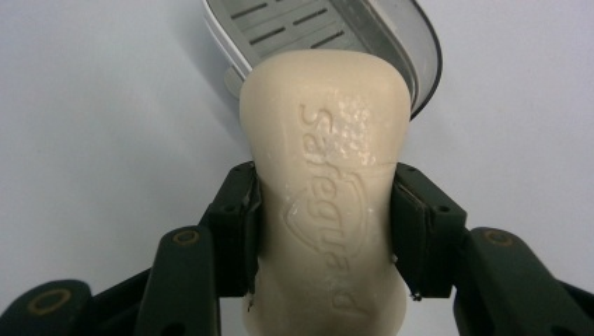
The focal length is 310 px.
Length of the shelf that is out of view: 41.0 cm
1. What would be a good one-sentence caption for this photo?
A robotic gripper holds a cream-coloured bar of soap above a white surface.
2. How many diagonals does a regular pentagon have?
Five diagonals
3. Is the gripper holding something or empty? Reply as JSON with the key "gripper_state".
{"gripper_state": "holding something"}
4. Tell me how far it is between the soap bar at [325, 203] and the surface at [70, 272]. In inches, please. Digits only.
6.7
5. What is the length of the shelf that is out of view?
41.0 cm
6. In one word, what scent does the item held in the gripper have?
Unknown
